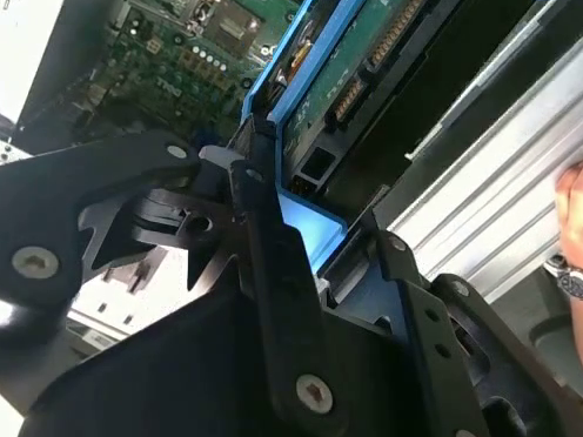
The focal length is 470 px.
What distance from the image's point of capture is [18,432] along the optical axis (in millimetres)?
55

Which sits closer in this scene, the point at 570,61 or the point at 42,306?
the point at 42,306

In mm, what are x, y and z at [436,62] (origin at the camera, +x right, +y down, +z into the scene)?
(37, -40, 118)

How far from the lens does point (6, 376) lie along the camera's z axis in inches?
2.38

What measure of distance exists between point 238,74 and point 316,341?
0.394 metres

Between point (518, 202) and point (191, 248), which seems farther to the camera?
point (518, 202)

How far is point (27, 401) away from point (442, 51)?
112mm

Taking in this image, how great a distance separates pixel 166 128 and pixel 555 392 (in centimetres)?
40.2

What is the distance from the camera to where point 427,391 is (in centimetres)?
7.7

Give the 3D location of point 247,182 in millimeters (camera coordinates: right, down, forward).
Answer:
(-10, -8, 110)

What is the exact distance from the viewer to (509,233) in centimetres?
55.4

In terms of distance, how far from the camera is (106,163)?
0.092m

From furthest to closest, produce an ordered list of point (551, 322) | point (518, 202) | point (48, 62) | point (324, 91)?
point (551, 322), point (518, 202), point (48, 62), point (324, 91)

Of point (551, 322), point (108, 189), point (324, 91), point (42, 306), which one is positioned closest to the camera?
point (42, 306)

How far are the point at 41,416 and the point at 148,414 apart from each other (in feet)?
0.041

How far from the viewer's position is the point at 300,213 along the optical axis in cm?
12.8

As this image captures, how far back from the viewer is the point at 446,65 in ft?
0.387

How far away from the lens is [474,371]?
10.9cm

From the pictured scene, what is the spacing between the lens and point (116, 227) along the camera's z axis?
0.098 metres

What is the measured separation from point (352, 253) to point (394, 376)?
51 mm

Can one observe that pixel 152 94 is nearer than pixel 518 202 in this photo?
Yes

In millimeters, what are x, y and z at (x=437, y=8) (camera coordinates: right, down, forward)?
(35, -50, 110)

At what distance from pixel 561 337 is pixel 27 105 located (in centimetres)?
73.8
